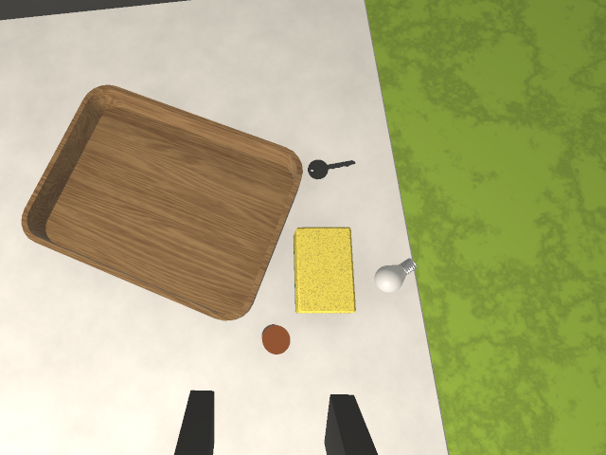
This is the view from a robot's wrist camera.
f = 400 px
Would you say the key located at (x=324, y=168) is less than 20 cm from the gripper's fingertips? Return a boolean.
False
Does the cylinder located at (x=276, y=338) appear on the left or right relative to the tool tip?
right
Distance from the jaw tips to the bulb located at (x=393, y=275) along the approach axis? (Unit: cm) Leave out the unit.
27.4
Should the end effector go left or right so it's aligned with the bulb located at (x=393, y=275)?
right
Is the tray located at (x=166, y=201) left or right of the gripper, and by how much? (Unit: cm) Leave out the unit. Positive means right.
-10.3
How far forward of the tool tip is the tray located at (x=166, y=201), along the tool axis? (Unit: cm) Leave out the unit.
34.9
